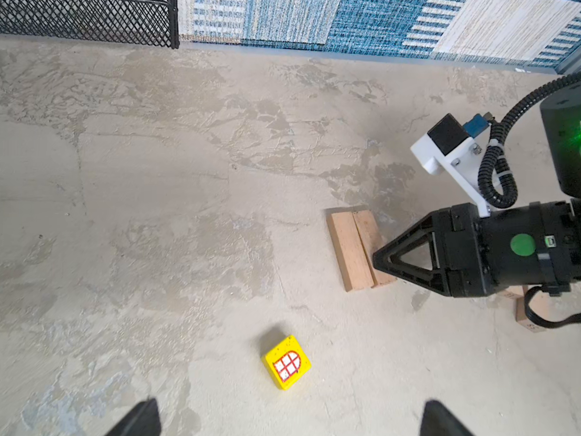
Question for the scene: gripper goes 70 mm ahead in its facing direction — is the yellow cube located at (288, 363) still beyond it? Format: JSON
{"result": true}
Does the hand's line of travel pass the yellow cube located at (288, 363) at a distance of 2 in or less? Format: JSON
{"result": false}
